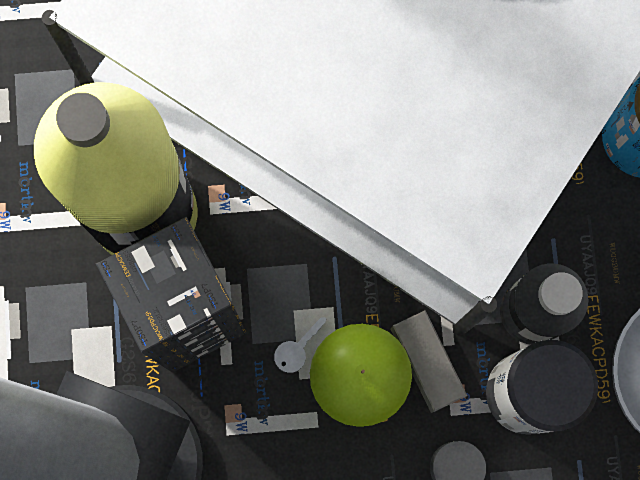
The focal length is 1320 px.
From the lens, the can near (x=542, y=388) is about 95 centimetres away.
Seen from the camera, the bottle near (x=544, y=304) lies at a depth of 96 centimetres.
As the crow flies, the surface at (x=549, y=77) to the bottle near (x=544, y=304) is 16 centimetres.
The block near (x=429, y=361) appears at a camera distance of 104 centimetres.
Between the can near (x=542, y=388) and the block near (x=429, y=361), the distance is 12 centimetres.
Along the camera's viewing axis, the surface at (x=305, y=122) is 93 centimetres out.
